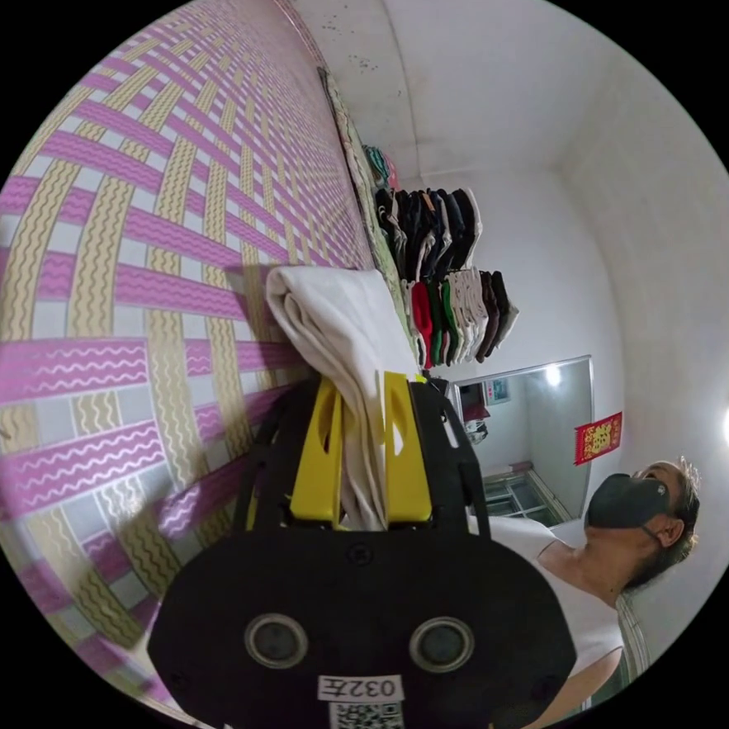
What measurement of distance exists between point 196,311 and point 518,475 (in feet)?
16.58

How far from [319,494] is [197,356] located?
0.220 ft

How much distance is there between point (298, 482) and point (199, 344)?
0.06 metres

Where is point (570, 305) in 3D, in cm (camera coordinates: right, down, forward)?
(186.5, -56.5, 157.1)

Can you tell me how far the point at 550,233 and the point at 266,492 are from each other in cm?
263.4

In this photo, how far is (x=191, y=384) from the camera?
72 mm

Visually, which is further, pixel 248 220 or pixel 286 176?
pixel 286 176

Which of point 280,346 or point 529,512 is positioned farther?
point 529,512

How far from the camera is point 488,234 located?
1.72 m

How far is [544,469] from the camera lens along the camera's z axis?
9.786 ft

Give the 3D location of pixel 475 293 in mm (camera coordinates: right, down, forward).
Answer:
(386, -252, 739)

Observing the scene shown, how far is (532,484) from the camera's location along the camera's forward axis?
3175 millimetres

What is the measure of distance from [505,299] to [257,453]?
2.894 feet

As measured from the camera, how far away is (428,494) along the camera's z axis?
2.51 inches

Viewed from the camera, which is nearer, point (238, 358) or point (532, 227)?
point (238, 358)

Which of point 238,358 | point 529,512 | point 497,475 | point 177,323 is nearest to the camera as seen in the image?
point 177,323

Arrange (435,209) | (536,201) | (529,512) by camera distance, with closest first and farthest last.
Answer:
(435,209) → (536,201) → (529,512)

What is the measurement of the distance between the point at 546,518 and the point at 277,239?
4.39m

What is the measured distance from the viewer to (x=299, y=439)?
0.269 feet

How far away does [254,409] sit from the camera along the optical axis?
10.2 centimetres

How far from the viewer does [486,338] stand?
0.79 meters

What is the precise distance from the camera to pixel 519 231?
5.364 feet

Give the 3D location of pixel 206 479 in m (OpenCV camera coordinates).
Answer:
(-0.058, 0.041, 0.067)
